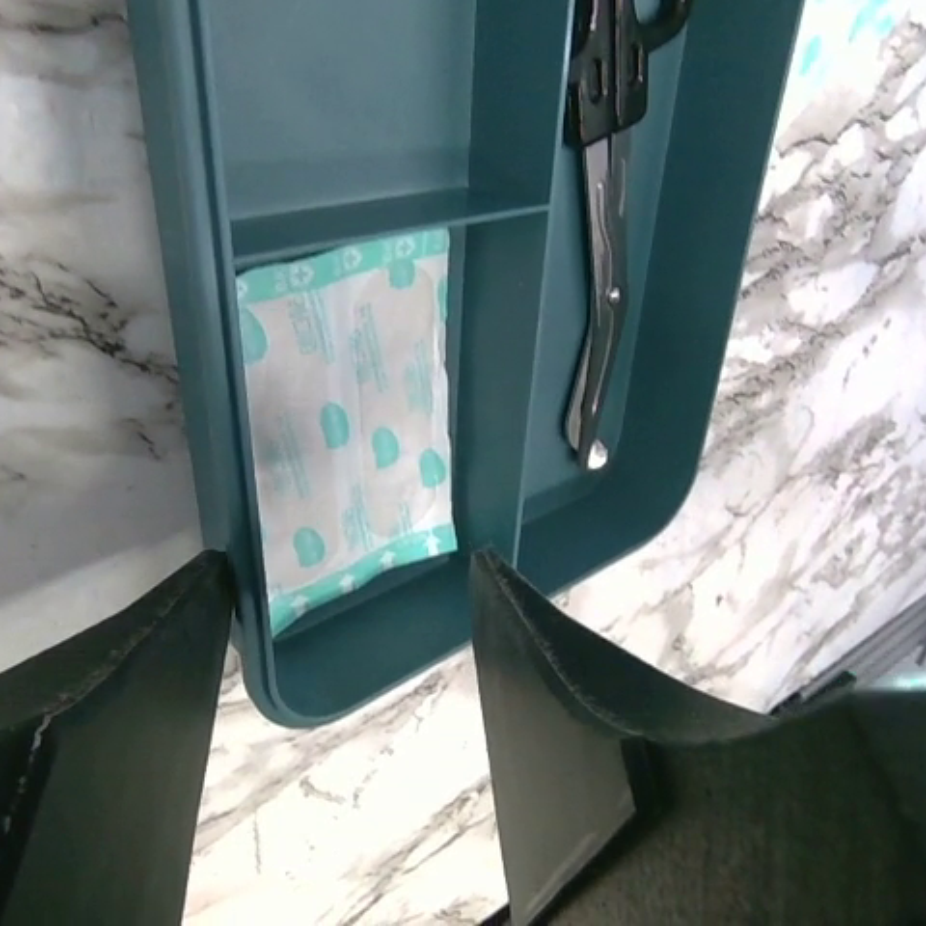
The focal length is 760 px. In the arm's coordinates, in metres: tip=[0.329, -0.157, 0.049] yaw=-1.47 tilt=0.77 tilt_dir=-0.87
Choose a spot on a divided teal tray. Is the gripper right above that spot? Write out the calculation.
Divided teal tray: at (315, 124)
Where the gripper would land: (273, 510)
Offset right in the image: about 0.015 m
Offset up in the image: about 0.079 m
Image right, in the arm's axes = (cos(yaw), sin(yaw)) = (cos(-1.47), sin(-1.47)) = (0.101, -0.995)
Image up, in the arm's axes = (-sin(yaw), cos(yaw)) = (0.995, 0.101)
Move = offset right * image right + offset up * image up = 0.015 * (0.101, -0.995) + 0.079 * (0.995, 0.101) = (0.080, -0.007) m
Target = tip + move = (0.329, -0.157) + (0.080, -0.007) = (0.409, -0.164) m
Distance to move = sqrt(0.080^2 + (-0.007)^2) = 0.080 m
Lined up (within 0.02 m)? 0.080 >= 0.02, so no
